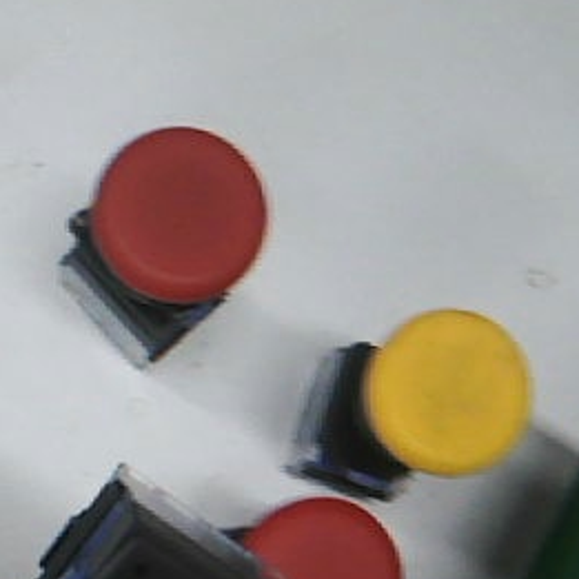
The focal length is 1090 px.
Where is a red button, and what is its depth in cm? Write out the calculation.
Pixel: (180, 207)
Edges: (118, 276), (241, 153)
Size in pixels = √((241 − 118)² + (276 − 153)²) = 174 px
Physical size ≈ 3.8 cm
Depth = focal length × physical size ÷ size in pixels = 1090 × 3.8 ÷ 174 = 23.8 cm
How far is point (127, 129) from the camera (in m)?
0.304
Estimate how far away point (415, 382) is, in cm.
23.7
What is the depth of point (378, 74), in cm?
32.0
